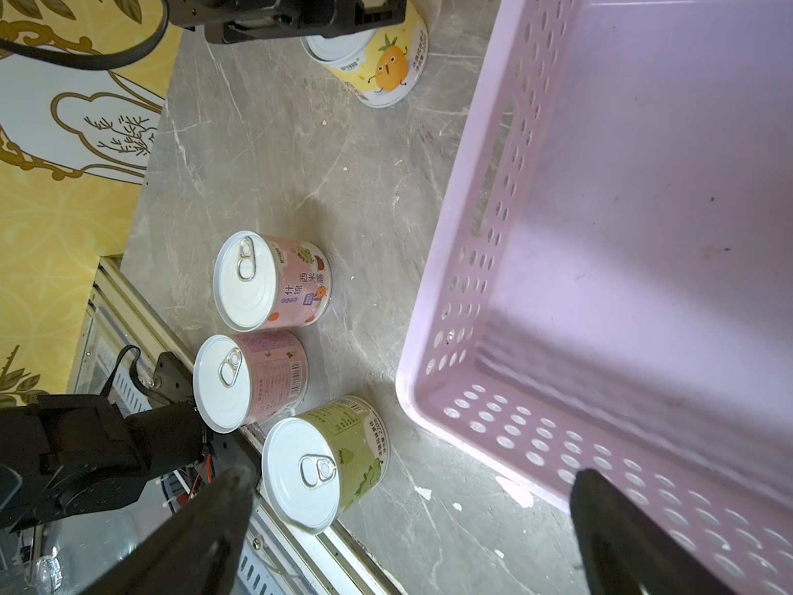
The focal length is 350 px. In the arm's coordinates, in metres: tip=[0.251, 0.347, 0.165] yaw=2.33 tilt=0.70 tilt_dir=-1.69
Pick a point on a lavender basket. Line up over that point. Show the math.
Lavender basket: pixel (433, 300)
Where the gripper would land: (516, 383)
Offset right in the image ≈ -0.025 m
Offset up in the image ≈ 0.051 m
Image right, in the arm's axes = (cos(yaw), sin(yaw)) = (cos(2.33), sin(2.33)) = (-0.688, 0.725)
Image up, in the arm's axes = (-sin(yaw), cos(yaw)) = (-0.725, -0.688)
Move = offset right × image right + offset up × image up = -0.025 × (-0.688, 0.725) + 0.051 × (-0.725, -0.688) = (-0.020, -0.053) m
New position = tip + move = (0.251, 0.347) + (-0.020, -0.053) = (0.231, 0.294) m
Length of the move = √((-0.020)² + (-0.053)²) = 0.057 m
Lined up already (within 0.02 m)? 0.057 ≥ 0.02, so no
